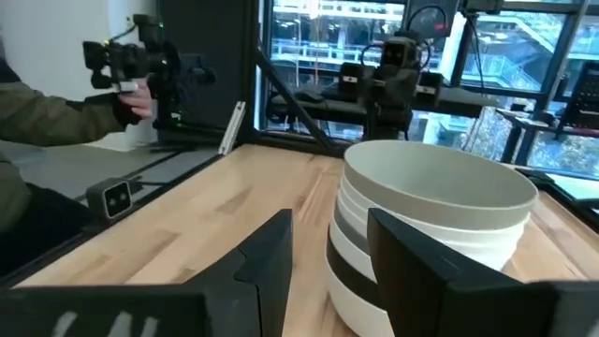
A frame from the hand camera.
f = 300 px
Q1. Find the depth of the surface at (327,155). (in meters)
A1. Approximately 0.765 m.

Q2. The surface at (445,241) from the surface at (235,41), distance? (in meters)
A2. Approximately 0.688 m.

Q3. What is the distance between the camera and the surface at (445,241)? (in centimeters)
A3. Approximately 20.5 cm.

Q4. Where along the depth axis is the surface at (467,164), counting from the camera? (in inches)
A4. Approximately 12.2 in.

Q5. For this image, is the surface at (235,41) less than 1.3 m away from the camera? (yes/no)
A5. Yes.

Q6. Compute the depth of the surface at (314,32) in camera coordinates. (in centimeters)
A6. Approximately 331.7 cm.

